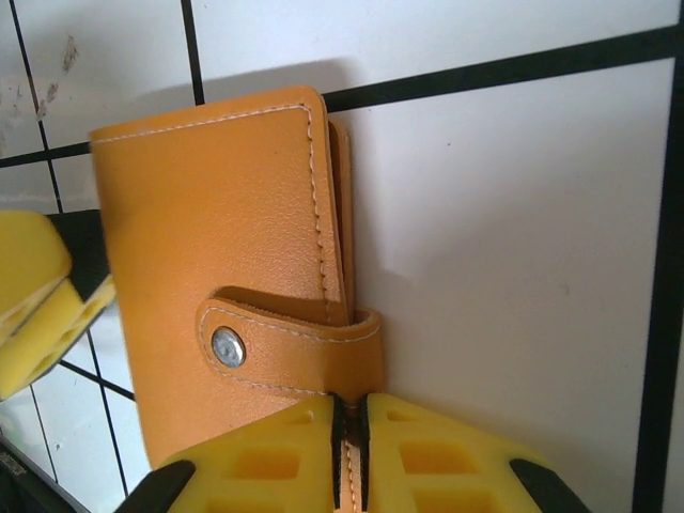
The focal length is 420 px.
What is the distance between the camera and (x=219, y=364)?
0.329 feet

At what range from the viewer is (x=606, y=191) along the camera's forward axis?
0.062 metres

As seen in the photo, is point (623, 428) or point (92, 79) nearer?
point (623, 428)

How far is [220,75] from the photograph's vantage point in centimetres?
10.2

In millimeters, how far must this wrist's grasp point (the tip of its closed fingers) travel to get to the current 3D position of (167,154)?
72

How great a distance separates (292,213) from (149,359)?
0.229 ft

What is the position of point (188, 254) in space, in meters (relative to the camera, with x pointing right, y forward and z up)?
(-0.036, 0.100, 0.001)

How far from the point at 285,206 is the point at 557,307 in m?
0.052

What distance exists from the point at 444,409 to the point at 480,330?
21mm

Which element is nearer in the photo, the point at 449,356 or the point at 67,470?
the point at 449,356

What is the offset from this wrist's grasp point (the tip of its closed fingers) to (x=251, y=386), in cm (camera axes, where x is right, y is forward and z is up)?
(-2.3, 0.4, 0.5)

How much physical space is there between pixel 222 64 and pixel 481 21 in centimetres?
6.2

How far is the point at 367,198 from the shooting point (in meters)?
0.087

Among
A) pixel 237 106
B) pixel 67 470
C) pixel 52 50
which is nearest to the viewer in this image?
pixel 237 106

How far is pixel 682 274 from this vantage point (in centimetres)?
5.9

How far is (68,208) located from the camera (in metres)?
0.168

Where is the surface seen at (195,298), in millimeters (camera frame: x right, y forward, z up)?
(-36, 103, -9)

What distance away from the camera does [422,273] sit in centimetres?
8.3

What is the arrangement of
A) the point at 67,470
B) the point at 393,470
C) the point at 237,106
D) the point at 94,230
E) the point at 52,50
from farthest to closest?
the point at 67,470
the point at 52,50
the point at 94,230
the point at 237,106
the point at 393,470

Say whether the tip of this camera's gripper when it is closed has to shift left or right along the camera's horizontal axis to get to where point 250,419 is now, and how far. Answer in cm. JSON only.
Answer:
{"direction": "left", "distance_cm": 2.4}

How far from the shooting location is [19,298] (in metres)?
0.084

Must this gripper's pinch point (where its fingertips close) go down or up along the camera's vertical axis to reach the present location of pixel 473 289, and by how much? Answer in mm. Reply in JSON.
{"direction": "up", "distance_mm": 29}

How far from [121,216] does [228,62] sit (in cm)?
4.8

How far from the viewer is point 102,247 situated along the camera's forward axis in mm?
125

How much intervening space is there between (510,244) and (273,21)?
0.221 feet

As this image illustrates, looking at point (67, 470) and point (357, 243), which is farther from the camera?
point (67, 470)

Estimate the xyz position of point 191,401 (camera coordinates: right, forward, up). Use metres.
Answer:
(-0.041, 0.114, -0.038)
